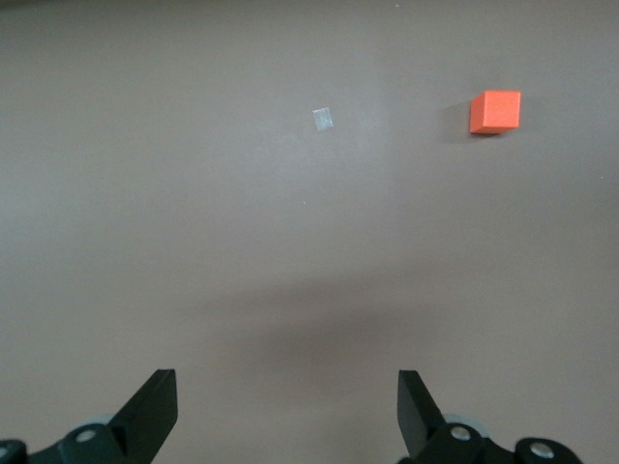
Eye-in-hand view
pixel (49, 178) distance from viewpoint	57.0cm.
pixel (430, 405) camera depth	12.0cm.
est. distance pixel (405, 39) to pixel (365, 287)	37.4cm.
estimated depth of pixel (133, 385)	60.2cm.
